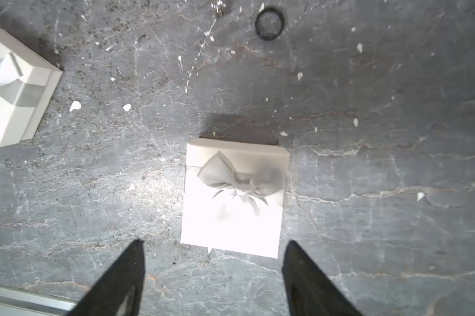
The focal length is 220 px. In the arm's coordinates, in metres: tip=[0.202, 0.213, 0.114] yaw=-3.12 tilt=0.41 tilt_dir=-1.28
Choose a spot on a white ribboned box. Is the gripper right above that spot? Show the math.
White ribboned box: pixel (28, 92)
Going straight down, the gripper lands at: (229, 190)
Offset right in the picture ≈ -0.171 m
Offset up in the picture ≈ 0.071 m
Picture right, in the arm's axes = (cos(yaw), sin(yaw)) = (cos(-3.12), sin(-3.12)) = (-1.000, -0.022)
Picture up, in the arm's axes = (-sin(yaw), cos(yaw)) = (0.022, -1.000)
Move = offset right × picture right + offset up × picture up = -0.171 × (-1.000, -0.022) + 0.071 × (0.022, -1.000) = (0.173, -0.067) m
New position = tip + move = (0.202, 0.213) + (0.173, -0.067) = (0.375, 0.146) m
Length of the move = √(0.173² + (-0.067)²) = 0.186 m
Lined up (within 0.02 m)? 0.186 ≥ 0.02, so no
